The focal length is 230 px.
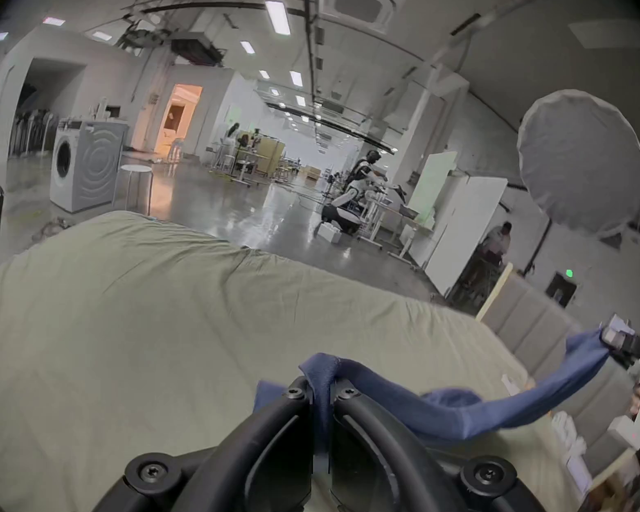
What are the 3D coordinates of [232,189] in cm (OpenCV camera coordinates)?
(-173.4, -134.0, 433.2)

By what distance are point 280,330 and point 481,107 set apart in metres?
8.205

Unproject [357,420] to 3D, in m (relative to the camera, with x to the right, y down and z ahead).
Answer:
(0.013, 0.058, 0.067)

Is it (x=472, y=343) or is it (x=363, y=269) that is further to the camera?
(x=363, y=269)

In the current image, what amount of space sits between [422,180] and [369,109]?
395.9 cm

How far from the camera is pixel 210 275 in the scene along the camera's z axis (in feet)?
2.022

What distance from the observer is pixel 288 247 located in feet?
8.301

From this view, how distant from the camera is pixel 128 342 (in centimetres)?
31.0

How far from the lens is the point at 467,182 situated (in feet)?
10.047

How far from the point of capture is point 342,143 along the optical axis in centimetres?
669.1

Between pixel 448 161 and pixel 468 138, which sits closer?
pixel 448 161

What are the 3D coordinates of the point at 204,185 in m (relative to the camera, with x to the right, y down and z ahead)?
(-2.142, -1.352, 3.925)

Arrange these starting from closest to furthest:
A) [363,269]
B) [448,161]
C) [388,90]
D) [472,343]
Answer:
[472,343]
[363,269]
[448,161]
[388,90]

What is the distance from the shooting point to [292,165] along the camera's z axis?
663.2 centimetres

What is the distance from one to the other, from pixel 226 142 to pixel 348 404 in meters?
6.964

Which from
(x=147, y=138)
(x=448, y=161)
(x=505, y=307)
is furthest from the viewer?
(x=147, y=138)

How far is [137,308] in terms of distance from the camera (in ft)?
1.279

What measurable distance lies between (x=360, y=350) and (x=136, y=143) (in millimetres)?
7817

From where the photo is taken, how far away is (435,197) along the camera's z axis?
141.34 inches

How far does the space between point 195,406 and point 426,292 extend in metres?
2.999

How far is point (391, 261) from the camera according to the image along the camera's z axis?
357.5cm

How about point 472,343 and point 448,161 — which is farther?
point 448,161

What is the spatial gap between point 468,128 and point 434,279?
17.978 ft
